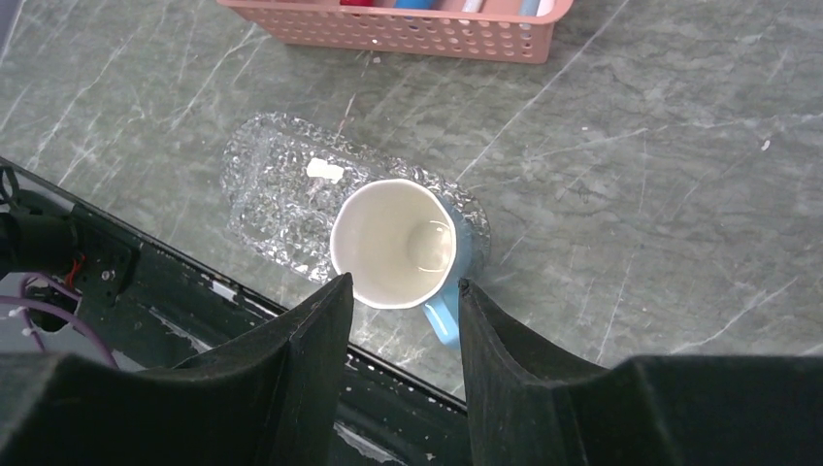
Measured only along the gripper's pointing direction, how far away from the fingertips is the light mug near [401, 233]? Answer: 0.143 meters
